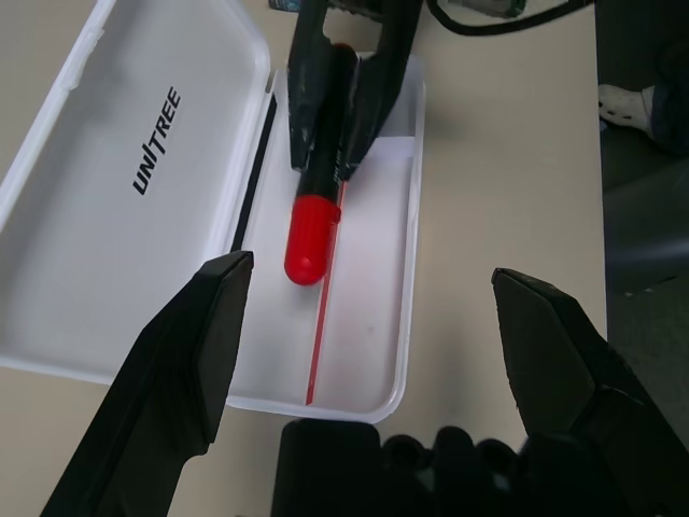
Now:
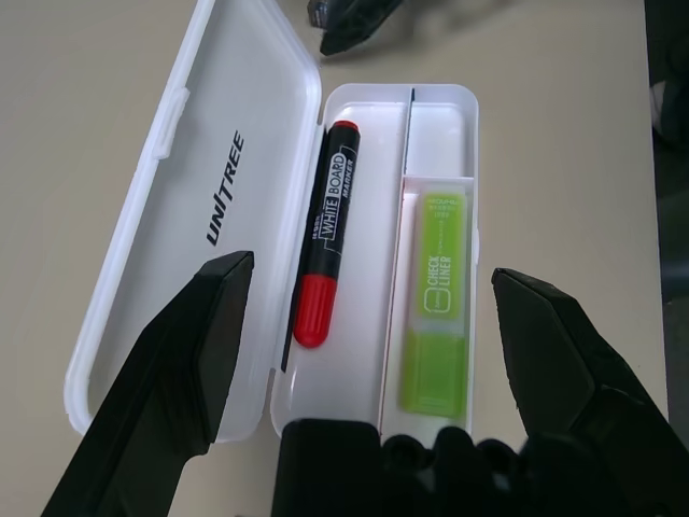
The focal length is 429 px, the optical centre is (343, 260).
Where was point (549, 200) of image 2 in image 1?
[492, 162]
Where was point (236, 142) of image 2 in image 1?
[171, 98]
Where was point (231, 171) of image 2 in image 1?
[165, 126]
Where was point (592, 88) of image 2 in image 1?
[539, 57]
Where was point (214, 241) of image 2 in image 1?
[142, 190]
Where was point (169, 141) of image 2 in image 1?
[82, 76]
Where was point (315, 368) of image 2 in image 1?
[250, 327]
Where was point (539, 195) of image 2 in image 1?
[483, 158]
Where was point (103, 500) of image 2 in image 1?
on the gripper
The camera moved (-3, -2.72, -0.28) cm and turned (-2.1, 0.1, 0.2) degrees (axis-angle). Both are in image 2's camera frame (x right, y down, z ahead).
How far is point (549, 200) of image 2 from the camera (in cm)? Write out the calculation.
In image 1: (492, 162)
Lens distortion: small
Without the rotation = (492, 162) rotated by (2.1, -0.1, -0.2) degrees = (492, 145)
Disparity in x = 492 - 549 = -57 px
Pixels from centre = 492 - 343 = 149 px
Depth = (focal length · move right - pixels from centre · move ahead) / disparity = (429 · (-3) - 149 · (-0.28)) / (-57) = (-1287 - (-41.72)) / (-57) = -1245.28 / (-57) = 21.8 cm
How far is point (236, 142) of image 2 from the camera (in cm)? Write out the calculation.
In image 1: (171, 98)
Lens distortion: small
Without the rotation = (171, 98) rotated by (2.1, -0.1, -0.2) degrees = (167, 80)
Disparity in x = 167 - 236 = -69 px
Pixels from centre = 167 - 343 = -176 px
Depth = (focal length · move right - pixels from centre · move ahead) / disparity = (429 · (-3) - (-176) · (-0.28)) / (-69) = (-1287 - 49.28) / (-69) = -1336.28 / (-69) = 19.4 cm
